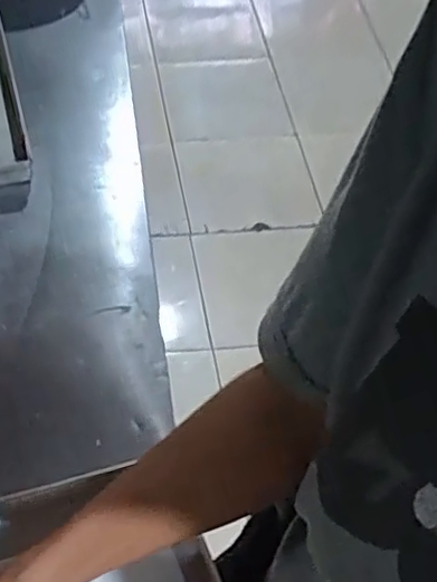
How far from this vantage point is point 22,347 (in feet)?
2.139

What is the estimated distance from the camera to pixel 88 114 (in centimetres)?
90.3

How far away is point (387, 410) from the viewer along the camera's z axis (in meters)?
0.329

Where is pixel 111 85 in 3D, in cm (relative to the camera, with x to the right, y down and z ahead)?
(-15.2, -26.4, 95.4)

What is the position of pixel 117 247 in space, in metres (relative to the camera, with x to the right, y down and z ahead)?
(-0.120, -0.046, 0.778)

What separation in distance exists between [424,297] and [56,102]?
27.46 inches

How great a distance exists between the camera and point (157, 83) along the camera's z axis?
2.272m

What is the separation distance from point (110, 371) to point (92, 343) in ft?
0.122

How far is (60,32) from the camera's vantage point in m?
1.014

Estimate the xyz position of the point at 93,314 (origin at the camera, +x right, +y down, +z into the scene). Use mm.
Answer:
(-135, 27, 695)

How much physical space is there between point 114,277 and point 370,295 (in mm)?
456

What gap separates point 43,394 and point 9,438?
0.056 metres

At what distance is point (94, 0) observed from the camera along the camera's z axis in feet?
3.497

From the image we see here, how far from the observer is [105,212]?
0.809 meters

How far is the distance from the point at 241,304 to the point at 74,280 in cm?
112.7

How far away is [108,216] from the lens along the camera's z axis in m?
0.805

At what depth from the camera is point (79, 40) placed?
1.017 m

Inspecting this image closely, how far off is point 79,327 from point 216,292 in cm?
116.8
